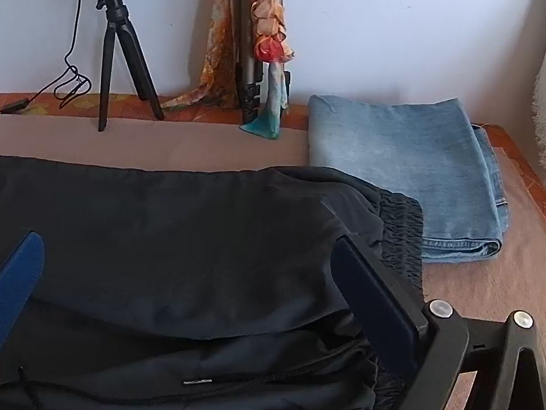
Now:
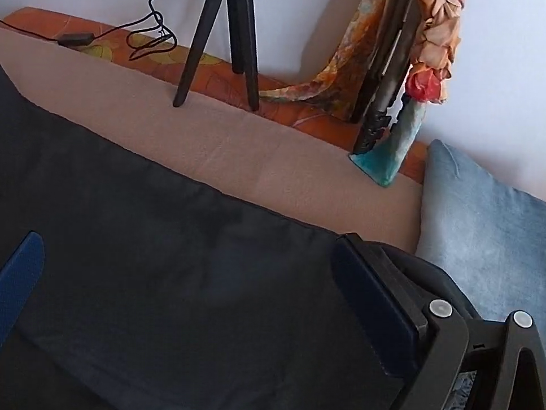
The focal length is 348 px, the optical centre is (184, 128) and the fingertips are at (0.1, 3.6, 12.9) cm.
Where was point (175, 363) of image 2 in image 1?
[132, 273]
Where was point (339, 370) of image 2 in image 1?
[261, 246]
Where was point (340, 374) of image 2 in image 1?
[263, 248]
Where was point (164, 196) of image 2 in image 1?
[102, 182]
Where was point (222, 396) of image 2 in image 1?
[173, 284]
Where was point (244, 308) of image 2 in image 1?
[176, 231]
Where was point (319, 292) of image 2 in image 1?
[231, 207]
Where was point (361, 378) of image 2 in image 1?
[279, 244]
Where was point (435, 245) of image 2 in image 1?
[321, 156]
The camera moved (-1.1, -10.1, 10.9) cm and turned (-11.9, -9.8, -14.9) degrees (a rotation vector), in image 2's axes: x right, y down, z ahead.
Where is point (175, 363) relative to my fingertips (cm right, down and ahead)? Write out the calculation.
Same point in image 1: (132, 273)
Lens distortion: too large to triangulate
Depth ≈ 19.3 cm
Right of the camera ≈ -0.6 cm
Down from the camera ≈ 15.6 cm
Offset = (right, down, depth) − fingertips = (-0.6, 15.6, 19.3) − (0.1, 3.6, 12.9) = (-0.7, 12.0, 6.4) cm
Is that point where the fingertips would close? no
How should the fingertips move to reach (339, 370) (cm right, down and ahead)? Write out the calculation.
Same point in image 1: (261, 246)
Lens distortion: too large to triangulate
Depth ≈ 17.7 cm
Right of the camera ≈ 10.6 cm
Down from the camera ≈ 16.5 cm
Offset = (right, down, depth) − fingertips = (10.6, 16.5, 17.7) − (0.1, 3.6, 12.9) = (10.5, 12.9, 4.8) cm
Is that point where the fingertips would close? no
